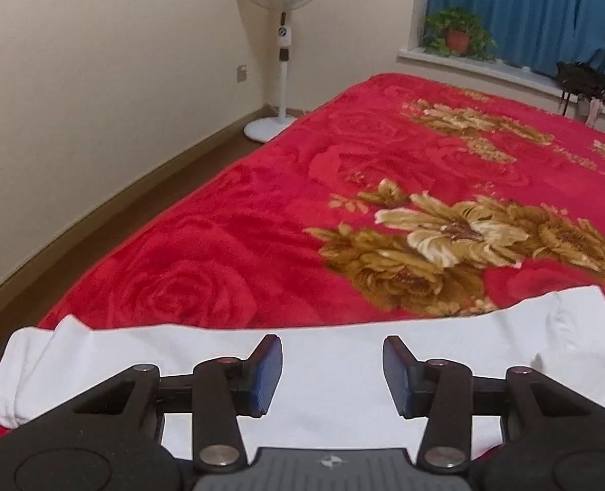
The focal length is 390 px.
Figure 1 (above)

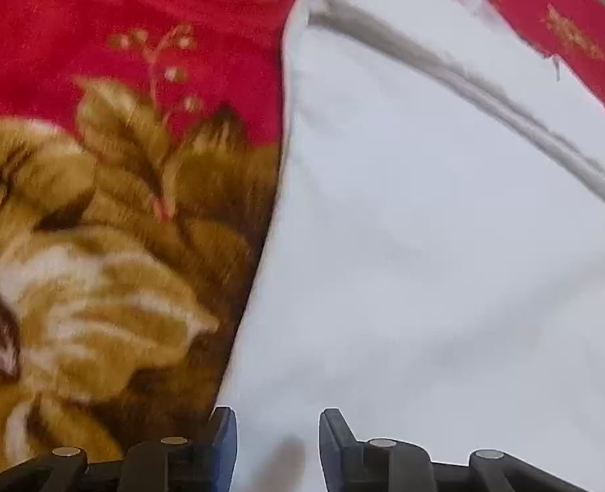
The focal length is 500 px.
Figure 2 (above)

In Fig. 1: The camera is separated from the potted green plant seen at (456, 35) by 70.9 in.
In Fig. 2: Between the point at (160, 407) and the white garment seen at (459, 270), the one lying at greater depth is the white garment seen at (459, 270).
